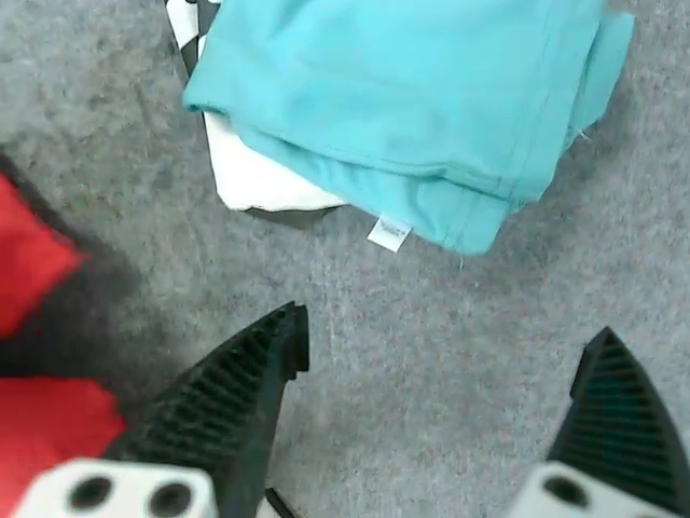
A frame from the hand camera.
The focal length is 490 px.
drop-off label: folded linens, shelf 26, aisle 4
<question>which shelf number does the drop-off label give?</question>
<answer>the label says shelf 26.</answer>
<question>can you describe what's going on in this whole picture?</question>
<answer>a gripper with two black ridged fingers is held over a grey, felt-like surface. a folded teal cloth lies near the top, on top of something white with a black and white part. there's also something bright red at the left edge.</answer>
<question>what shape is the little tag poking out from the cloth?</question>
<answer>it's a small rectangle.</answer>
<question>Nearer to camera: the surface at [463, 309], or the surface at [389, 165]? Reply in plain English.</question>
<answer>Closer: the surface at [389, 165]</answer>
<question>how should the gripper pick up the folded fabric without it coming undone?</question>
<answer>pinch all the layers together gently</answer>
